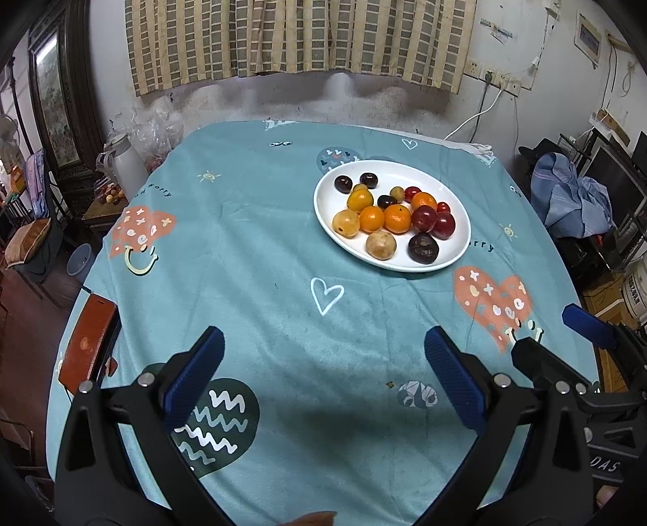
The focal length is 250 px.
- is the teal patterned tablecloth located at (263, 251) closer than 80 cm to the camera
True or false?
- True
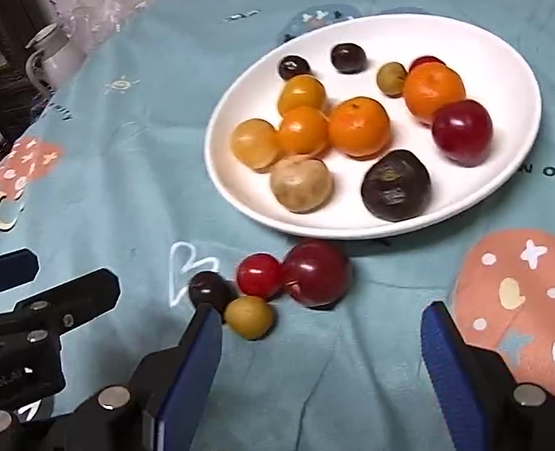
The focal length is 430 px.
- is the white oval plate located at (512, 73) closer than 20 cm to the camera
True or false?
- False
